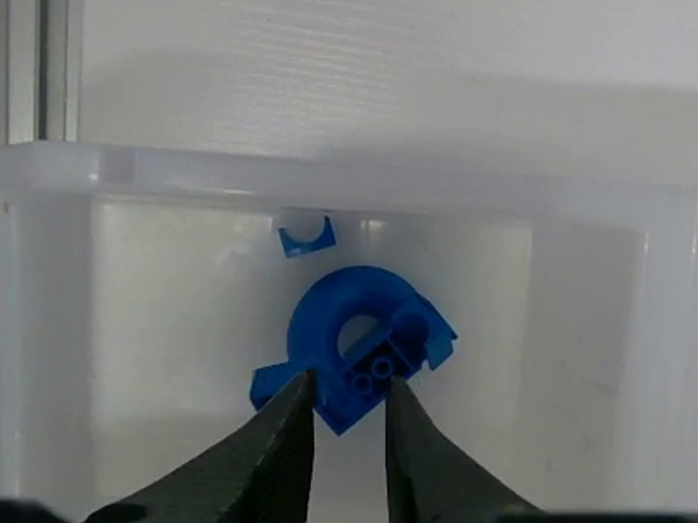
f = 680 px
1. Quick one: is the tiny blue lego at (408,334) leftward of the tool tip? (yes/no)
No
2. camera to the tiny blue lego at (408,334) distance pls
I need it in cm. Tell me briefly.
The depth is 20.8 cm.
